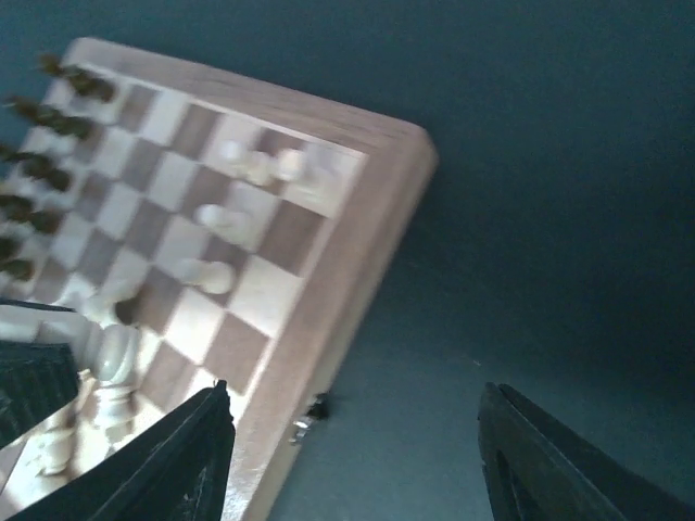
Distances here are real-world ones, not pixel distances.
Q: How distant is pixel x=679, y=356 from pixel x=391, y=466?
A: 0.120 m
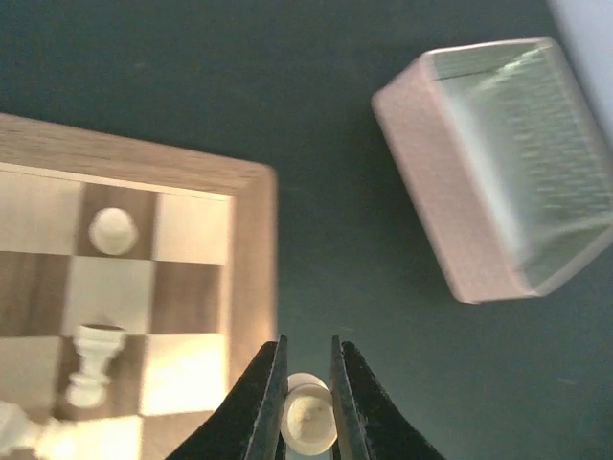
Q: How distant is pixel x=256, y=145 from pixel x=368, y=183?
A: 0.081 m
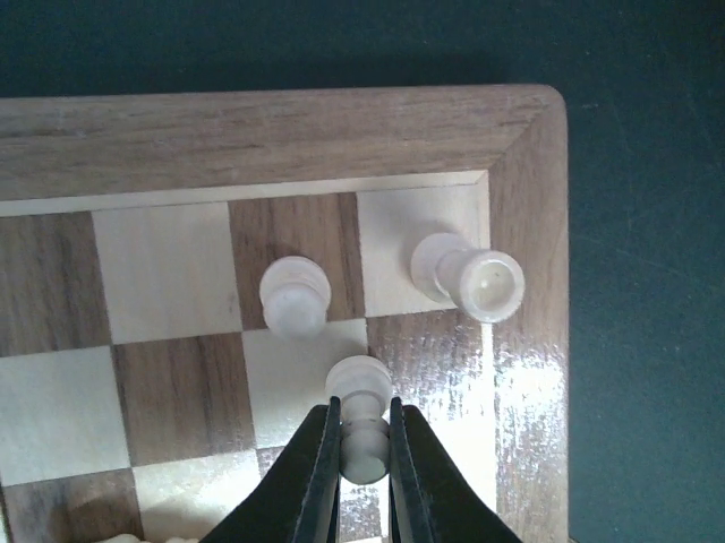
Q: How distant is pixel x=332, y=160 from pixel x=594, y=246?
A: 0.093 m
